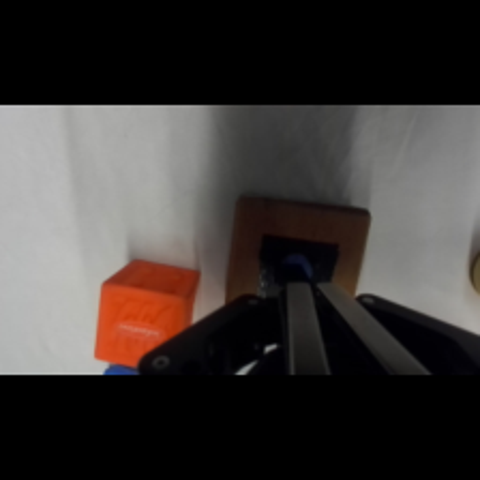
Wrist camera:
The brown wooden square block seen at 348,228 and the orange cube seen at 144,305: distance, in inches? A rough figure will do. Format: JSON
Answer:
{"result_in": 6}
